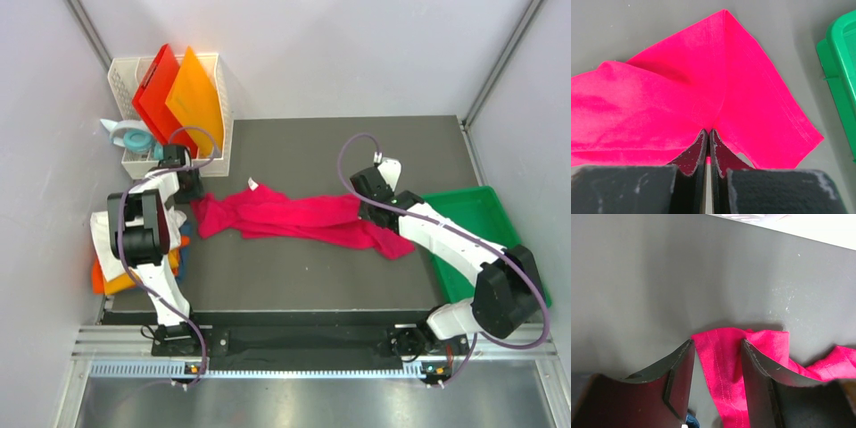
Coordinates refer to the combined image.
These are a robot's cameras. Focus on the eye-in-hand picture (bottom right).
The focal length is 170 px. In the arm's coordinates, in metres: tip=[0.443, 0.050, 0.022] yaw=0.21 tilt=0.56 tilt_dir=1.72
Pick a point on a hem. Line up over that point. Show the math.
Hem: pixel (724, 361)
Spot straight below the gripper: (716, 343)
Offset right in the image ≈ 0.006 m
Offset up in the image ≈ -0.014 m
Image right, in the arm's axes = (cos(yaw), sin(yaw)) = (cos(0.21), sin(0.21)) = (0.978, 0.208)
Image up, in the arm's axes = (-sin(yaw), cos(yaw)) = (-0.208, 0.978)
Move = offset right × image right + offset up × image up = 0.006 × (0.978, 0.208) + (-0.014) × (-0.208, 0.978) = (0.009, -0.012) m
Goal = tip + move = (0.443, 0.050) + (0.009, -0.012) = (0.452, 0.038) m
Length of the move = √(0.009² + (-0.012)²) = 0.015 m
Lined up before the move (within 0.02 m)? 0.015 < 0.02, so yes
